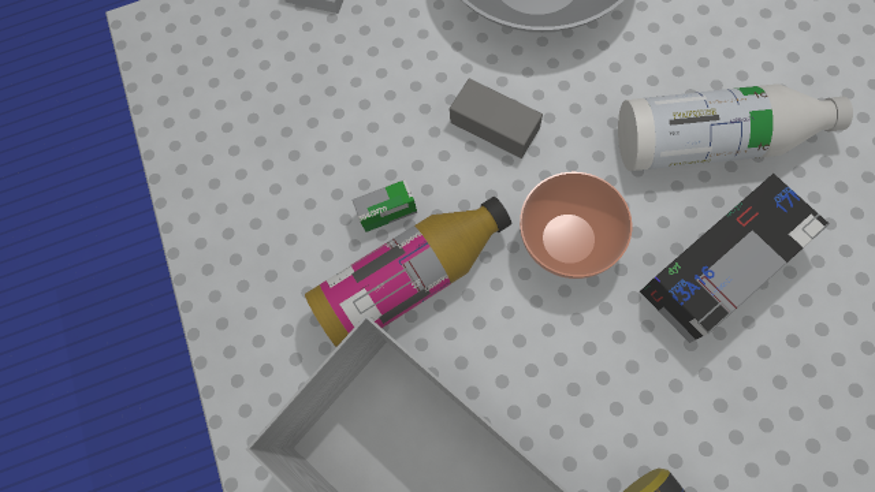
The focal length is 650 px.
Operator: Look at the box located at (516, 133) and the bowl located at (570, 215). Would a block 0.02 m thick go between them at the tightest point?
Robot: yes
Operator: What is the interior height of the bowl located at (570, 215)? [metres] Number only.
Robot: 0.04
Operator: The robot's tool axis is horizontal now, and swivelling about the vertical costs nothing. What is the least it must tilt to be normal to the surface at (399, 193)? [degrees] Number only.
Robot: 90
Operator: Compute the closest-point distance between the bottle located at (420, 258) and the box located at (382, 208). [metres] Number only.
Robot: 0.02
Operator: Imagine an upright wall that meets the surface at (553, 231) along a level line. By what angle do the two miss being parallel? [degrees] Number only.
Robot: 89
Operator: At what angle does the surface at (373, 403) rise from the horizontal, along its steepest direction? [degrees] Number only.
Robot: 0
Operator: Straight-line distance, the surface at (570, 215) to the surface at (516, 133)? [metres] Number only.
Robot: 0.09
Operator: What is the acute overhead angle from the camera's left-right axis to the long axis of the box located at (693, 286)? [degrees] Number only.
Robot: 40
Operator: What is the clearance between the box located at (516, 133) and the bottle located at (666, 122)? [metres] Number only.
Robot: 0.07
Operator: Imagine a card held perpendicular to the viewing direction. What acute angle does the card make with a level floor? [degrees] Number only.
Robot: 17
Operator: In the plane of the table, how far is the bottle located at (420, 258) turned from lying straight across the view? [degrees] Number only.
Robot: 33
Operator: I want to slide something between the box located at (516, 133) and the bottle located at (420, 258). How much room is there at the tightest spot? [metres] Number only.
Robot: 0.06
